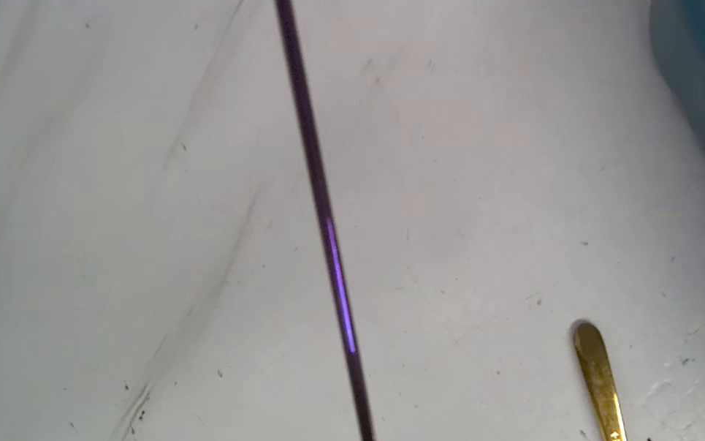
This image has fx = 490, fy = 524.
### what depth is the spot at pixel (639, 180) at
around 180 millimetres

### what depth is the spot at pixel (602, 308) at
around 184 millimetres

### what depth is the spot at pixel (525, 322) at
around 192 millimetres

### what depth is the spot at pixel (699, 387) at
around 176 millimetres

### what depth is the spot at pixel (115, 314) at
around 243 millimetres

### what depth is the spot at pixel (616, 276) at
around 183 millimetres

